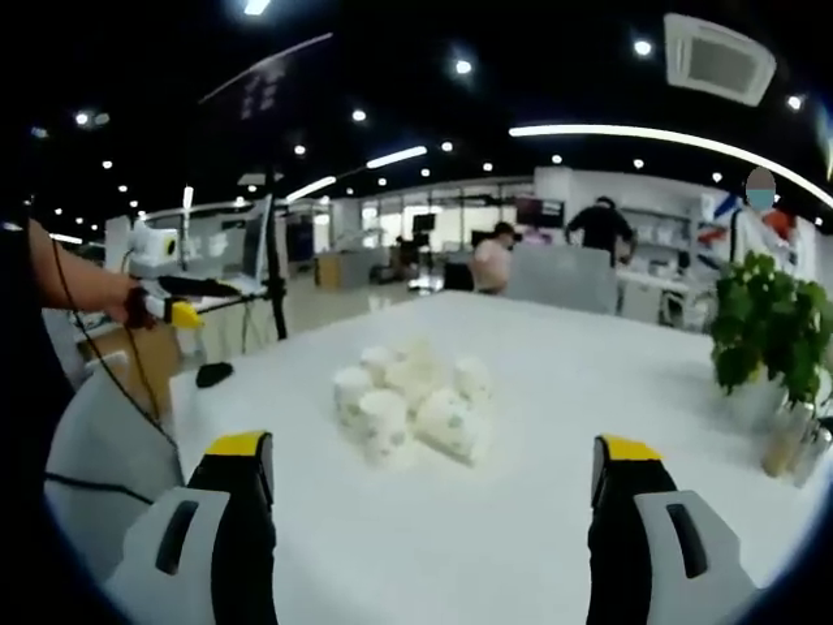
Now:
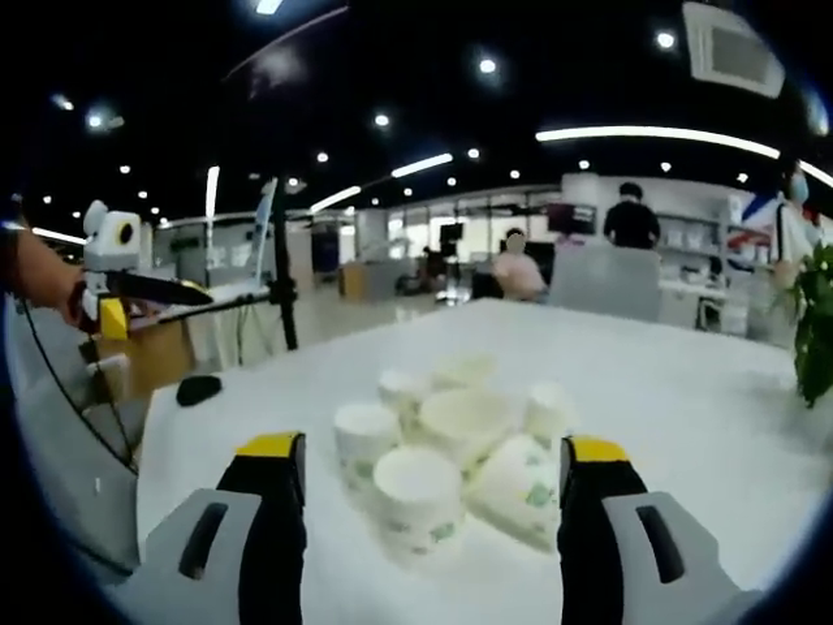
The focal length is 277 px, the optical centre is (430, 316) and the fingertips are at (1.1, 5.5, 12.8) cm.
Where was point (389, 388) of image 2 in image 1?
[371, 369]
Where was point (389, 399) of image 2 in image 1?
[372, 378]
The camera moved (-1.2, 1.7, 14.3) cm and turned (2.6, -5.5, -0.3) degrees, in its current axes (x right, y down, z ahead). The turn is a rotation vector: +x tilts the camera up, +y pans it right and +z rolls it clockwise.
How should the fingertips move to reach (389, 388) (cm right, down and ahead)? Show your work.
In image 1: (371, 369)
Lens distortion: small
Without the rotation = (371, 369) rotated by (-2.6, 5.5, 0.3) degrees = (398, 381)
Shift in x = 398 − 389 = 9 px, too small to triangulate
Estimated depth ≈ 25.8 cm
Right of the camera ≈ -3.9 cm
Down from the camera ≈ 6.9 cm
From the fingertips = (right, down, depth) − fingertips = (-3.9, 6.9, 25.8) − (1.1, 5.5, 12.8) = (-5.0, 1.4, 13.0) cm
Would the fingertips close on that exact spot? no
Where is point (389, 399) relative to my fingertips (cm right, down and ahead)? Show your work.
In image 1: (372, 378)
Lens distortion: small
Without the rotation = (372, 378) rotated by (-2.6, 5.5, 0.3) degrees = (398, 390)
Shift in x = 398 − 389 = 9 px, too small to triangulate
Estimated depth ≈ 25.6 cm
Right of the camera ≈ -3.9 cm
Down from the camera ≈ 7.9 cm
From the fingertips = (right, down, depth) − fingertips = (-3.9, 7.9, 25.6) − (1.1, 5.5, 12.8) = (-5.0, 2.4, 12.8) cm
Would the fingertips close on that exact spot? no
